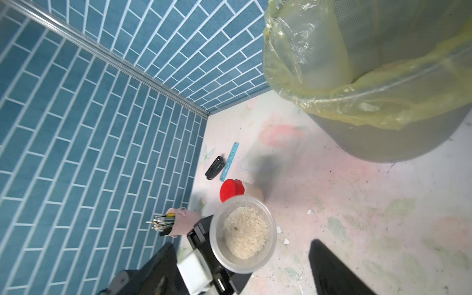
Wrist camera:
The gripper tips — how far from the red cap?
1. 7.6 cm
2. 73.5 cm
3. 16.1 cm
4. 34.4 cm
4
